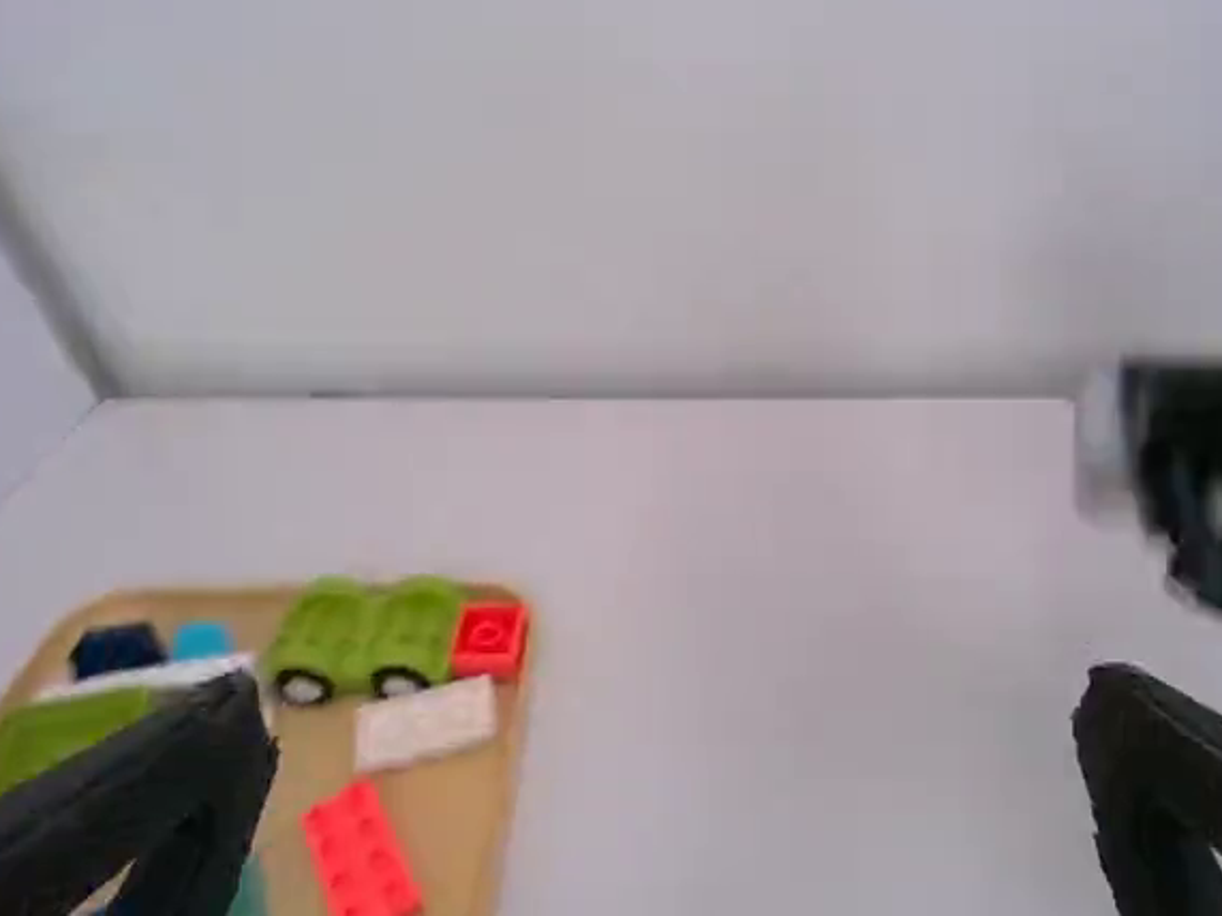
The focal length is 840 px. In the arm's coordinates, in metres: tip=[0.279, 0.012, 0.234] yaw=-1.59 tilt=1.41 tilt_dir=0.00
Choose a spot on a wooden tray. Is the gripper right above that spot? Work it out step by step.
Wooden tray: pixel (446, 803)
Spot straight below the gripper: below the picture
Offset right in the picture ≈ -0.121 m
Offset up in the picture ≈ 0.142 m
Picture right, in the arm's axes = (cos(yaw), sin(yaw)) = (cos(-1.59), sin(-1.59)) = (-0.019, -1.000)
Picture up, in the arm's axes = (-sin(yaw), cos(yaw)) = (1.000, -0.019)
Move = offset right × picture right + offset up × picture up = -0.121 × (-0.019, -1.000) + 0.142 × (1.000, -0.019) = (0.144, 0.118) m
Target = tip + move = (0.279, 0.012) + (0.144, 0.118) = (0.423, 0.130) m
Distance to move = √(0.144² + 0.118²) = 0.186 m
Lined up (within 0.02 m)? 0.186 ≥ 0.02, so no
